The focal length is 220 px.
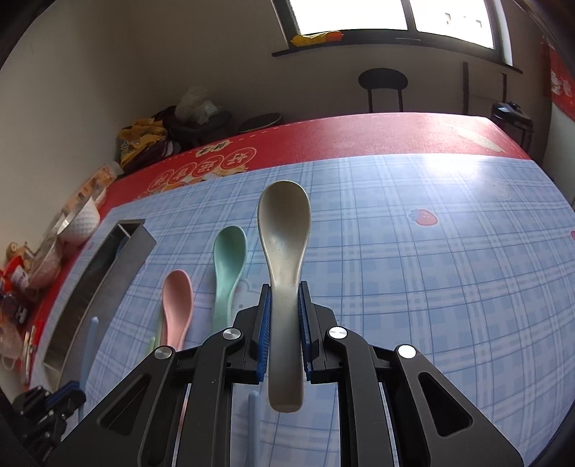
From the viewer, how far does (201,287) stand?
0.681 feet

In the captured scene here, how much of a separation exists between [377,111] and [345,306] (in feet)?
3.75

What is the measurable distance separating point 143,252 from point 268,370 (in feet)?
0.84

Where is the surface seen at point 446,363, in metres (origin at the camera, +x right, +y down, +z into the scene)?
(0.110, 0.084, 0.101)

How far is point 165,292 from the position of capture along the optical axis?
0.629ft

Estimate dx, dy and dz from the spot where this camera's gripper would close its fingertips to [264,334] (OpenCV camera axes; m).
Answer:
(-0.009, 0.002, -0.047)

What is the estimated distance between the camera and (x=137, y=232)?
24.7cm

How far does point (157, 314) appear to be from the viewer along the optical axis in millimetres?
198

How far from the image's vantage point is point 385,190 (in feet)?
0.76

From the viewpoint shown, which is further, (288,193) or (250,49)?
(250,49)

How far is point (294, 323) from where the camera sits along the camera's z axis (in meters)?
0.10

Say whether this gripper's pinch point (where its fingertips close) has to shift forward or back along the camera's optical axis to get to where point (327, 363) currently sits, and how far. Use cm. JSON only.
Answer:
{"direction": "back", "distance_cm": 6.3}

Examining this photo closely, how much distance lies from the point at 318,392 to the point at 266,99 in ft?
4.07

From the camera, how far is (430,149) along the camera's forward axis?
266 millimetres

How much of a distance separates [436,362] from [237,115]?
4.314 feet

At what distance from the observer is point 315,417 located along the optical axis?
10.7 cm

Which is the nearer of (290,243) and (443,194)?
(290,243)

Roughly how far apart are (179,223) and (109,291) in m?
0.14

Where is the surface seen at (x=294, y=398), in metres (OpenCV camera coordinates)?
(0.005, 0.074, 0.084)

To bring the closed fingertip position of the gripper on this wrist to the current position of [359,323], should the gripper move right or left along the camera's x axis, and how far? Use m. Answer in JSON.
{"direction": "right", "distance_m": 0.053}

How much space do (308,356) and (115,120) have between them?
1.28m

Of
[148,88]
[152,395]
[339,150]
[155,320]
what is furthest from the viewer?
[148,88]

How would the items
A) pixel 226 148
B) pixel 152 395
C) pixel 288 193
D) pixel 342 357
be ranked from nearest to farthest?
1. pixel 152 395
2. pixel 342 357
3. pixel 288 193
4. pixel 226 148

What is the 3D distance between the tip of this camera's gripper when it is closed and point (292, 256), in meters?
0.03

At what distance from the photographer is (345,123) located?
1.288 ft

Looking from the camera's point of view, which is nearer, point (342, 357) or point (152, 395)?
point (152, 395)

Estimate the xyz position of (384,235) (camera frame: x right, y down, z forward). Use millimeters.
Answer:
(93, -3, 190)
